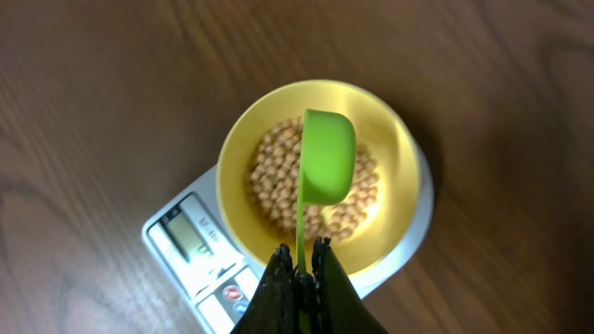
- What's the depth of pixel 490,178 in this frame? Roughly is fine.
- Approx. 253 mm.
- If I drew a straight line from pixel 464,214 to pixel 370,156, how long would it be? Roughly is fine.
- Approx. 106 mm.
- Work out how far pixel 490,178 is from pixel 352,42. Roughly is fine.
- Approx. 168 mm.
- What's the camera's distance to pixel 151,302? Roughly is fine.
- Approx. 255 mm.
